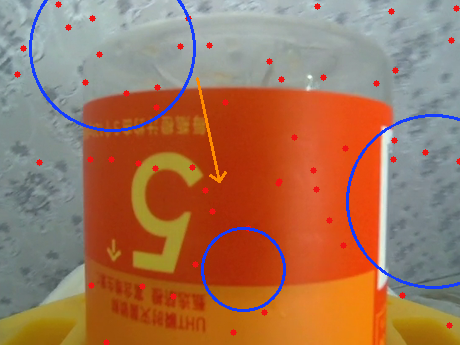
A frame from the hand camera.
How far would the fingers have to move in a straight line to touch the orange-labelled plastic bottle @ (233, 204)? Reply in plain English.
The fingertips are 5.6 cm from the orange-labelled plastic bottle @ (233, 204).

